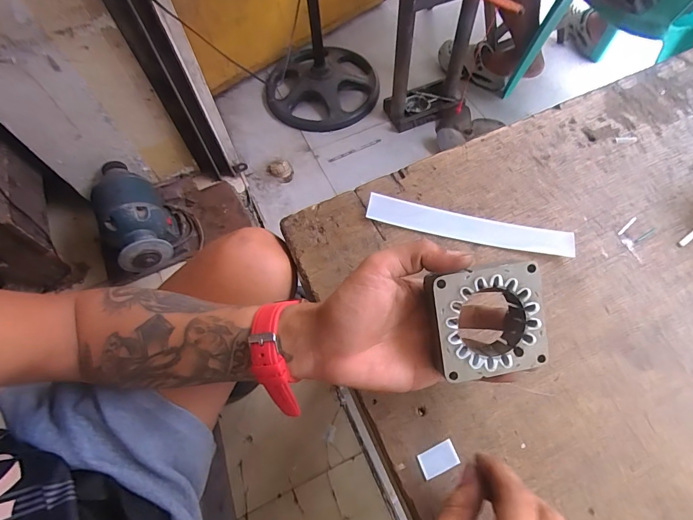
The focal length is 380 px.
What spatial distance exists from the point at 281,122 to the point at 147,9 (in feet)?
2.436

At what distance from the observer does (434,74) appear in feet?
4.829

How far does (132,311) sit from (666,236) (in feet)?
1.652

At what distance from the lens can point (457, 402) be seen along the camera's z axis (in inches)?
12.33

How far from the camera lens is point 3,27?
2.182 ft

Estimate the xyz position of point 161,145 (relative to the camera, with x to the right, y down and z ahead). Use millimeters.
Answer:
(-481, -298, 976)

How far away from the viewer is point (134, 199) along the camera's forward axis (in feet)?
2.680

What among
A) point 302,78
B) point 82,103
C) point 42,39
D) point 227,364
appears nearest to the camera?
point 227,364

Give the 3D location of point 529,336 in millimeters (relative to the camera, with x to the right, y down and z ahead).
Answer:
(125, 52, 256)

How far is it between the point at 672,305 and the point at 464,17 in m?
1.064

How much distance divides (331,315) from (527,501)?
152mm

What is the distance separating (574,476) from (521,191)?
0.874 feet

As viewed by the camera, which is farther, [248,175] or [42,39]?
[248,175]

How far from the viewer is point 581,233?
378 millimetres

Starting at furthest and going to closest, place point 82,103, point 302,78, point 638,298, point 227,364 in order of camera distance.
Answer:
point 302,78 > point 82,103 > point 638,298 > point 227,364

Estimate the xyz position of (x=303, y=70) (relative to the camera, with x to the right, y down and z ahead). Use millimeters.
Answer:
(-165, -731, 1447)

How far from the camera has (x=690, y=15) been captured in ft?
2.852

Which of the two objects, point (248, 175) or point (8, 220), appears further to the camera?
point (248, 175)

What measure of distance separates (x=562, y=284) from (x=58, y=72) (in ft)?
3.153

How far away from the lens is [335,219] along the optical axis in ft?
1.317

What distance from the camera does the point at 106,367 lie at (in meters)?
0.309

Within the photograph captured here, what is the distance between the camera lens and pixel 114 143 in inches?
36.28

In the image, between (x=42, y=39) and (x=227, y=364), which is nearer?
(x=227, y=364)
